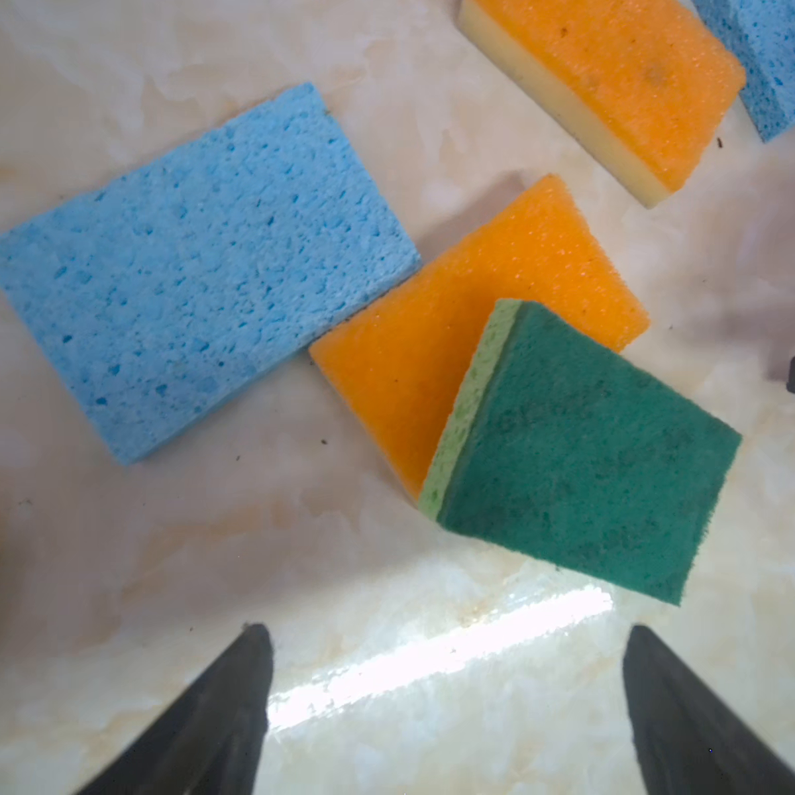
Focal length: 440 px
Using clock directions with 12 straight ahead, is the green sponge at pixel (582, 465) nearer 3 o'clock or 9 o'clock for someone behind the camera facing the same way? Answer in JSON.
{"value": "3 o'clock"}
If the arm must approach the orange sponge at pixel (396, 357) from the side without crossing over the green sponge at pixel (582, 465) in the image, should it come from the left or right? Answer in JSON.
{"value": "left"}
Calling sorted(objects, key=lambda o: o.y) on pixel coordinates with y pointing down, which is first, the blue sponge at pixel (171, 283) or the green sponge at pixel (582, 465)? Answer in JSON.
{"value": "the blue sponge"}
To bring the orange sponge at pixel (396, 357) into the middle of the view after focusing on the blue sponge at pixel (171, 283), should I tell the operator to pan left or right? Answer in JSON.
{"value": "right"}
